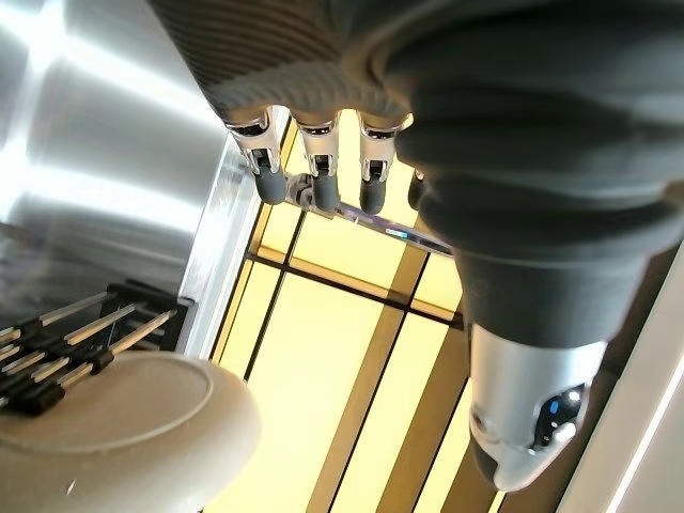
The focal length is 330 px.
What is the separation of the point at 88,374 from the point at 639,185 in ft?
1.137

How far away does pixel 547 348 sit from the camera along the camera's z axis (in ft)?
0.210

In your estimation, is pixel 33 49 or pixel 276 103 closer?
pixel 276 103

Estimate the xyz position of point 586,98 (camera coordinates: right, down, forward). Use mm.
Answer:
(31, -23, 44)

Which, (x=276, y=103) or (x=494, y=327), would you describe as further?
(x=276, y=103)

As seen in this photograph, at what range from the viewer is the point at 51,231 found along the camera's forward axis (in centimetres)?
40.7

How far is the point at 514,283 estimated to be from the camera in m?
0.061

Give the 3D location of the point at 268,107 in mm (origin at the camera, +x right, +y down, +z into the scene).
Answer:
(-29, -61, 122)

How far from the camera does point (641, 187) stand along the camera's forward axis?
0.162ft

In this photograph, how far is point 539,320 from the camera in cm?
6.2

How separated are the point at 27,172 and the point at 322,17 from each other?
0.503 metres

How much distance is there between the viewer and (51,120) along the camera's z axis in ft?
1.270

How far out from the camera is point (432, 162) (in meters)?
0.060

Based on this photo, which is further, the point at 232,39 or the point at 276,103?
the point at 276,103

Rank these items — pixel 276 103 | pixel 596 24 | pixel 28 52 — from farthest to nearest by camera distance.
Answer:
pixel 28 52, pixel 276 103, pixel 596 24

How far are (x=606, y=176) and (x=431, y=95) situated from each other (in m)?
0.029

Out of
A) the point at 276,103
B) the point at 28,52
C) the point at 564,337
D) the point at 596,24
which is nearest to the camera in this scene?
the point at 596,24

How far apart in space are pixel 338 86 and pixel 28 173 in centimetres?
49.0

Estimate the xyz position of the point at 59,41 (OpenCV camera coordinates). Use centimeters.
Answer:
(-32.9, -26.7, 37.5)

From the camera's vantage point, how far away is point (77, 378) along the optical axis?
0.260 meters

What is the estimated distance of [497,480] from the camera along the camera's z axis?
0.081 metres

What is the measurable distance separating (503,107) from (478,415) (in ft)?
0.216

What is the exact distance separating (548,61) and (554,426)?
6.8cm
